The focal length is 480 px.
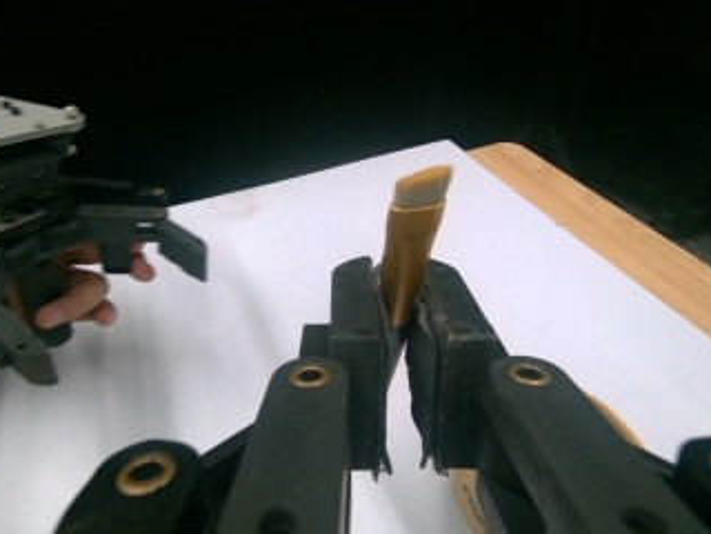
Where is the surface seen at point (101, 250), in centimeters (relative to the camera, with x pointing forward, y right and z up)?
(28.9, -15.3, 1.0)

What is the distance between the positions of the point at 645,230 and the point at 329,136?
78.0 cm

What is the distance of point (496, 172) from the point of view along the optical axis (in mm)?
581

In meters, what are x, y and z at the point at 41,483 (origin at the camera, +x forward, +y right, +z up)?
(0.285, -0.188, -0.130)

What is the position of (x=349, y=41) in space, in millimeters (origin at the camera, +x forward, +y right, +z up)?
(1015, -12, 476)

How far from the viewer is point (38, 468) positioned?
0.292m

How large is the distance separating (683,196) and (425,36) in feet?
2.989

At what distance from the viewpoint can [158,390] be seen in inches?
13.15

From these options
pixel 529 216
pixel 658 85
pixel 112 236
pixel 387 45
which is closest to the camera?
pixel 112 236

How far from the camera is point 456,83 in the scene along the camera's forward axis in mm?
1242

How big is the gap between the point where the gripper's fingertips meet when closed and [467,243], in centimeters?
35.2

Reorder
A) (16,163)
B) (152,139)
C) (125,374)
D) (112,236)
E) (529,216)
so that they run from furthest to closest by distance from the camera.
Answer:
(152,139), (529,216), (125,374), (112,236), (16,163)

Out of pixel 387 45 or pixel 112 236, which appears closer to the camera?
pixel 112 236

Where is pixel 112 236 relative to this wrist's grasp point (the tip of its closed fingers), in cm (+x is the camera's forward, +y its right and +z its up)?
(16.4, -14.8, 2.4)

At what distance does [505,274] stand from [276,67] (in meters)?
0.739

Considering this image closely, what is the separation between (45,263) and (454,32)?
1.103 metres

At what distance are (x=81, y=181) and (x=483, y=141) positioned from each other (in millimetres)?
1292

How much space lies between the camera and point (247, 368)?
34.8 centimetres

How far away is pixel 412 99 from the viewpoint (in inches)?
46.99

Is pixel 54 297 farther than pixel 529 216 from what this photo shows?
No

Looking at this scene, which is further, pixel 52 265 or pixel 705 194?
pixel 705 194

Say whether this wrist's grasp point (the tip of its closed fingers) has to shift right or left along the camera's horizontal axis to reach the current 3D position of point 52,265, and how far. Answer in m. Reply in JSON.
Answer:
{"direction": "left", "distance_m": 0.193}

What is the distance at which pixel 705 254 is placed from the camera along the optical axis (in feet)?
4.738

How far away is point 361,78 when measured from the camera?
3.554 feet

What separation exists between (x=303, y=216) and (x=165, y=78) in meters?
0.558

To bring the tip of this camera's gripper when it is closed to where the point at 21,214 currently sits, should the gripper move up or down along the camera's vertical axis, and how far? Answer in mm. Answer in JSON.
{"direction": "up", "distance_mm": 34}

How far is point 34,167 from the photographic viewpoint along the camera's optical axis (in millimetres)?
254
